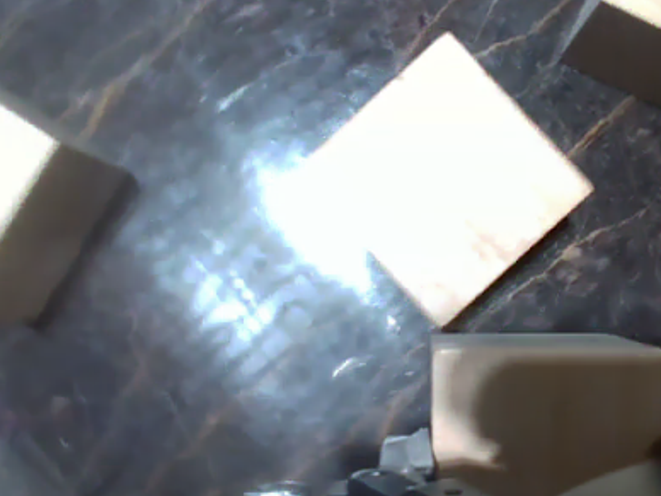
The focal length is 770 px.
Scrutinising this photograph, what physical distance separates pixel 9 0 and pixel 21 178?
96mm

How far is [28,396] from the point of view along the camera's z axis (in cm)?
27.7

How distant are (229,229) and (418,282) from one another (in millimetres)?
87

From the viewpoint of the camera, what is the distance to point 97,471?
0.27 meters

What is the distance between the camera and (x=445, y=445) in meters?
0.16

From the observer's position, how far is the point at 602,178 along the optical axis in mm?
265

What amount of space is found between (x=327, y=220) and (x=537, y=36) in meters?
0.10

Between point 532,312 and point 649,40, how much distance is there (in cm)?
9.7

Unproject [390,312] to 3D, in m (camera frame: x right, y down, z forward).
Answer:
(0.021, 0.023, 0.268)

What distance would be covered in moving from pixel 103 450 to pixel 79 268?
0.06 m

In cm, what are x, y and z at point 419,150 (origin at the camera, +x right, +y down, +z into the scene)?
(2.5, -2.7, 21.4)

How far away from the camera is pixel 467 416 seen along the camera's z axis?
163mm

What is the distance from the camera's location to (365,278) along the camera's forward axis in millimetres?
270

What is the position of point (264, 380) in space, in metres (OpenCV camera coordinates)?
(-0.023, 0.046, 0.270)

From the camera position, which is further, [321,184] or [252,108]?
[252,108]

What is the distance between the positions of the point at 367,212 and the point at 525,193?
1.75 inches

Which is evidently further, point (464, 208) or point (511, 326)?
point (511, 326)

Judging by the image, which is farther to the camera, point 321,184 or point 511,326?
point 511,326

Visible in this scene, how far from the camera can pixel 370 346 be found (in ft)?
0.88

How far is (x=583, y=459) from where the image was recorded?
0.16 metres

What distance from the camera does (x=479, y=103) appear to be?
0.21m
